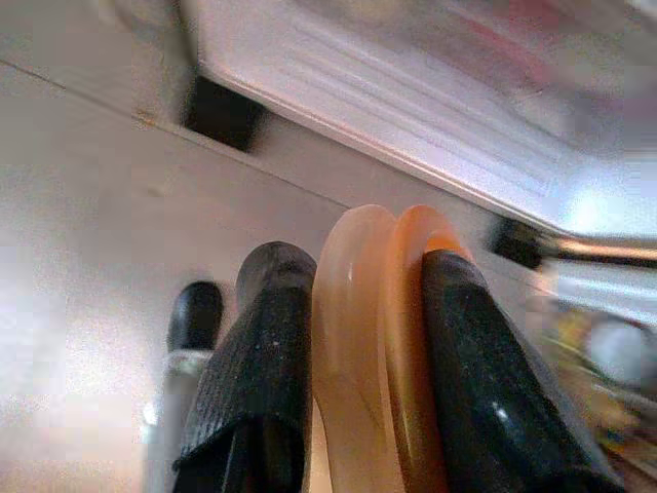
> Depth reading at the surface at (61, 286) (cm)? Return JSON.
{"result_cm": 57.6}
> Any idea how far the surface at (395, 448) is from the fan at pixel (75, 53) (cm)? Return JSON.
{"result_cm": null}
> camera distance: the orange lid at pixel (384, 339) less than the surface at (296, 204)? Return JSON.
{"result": true}
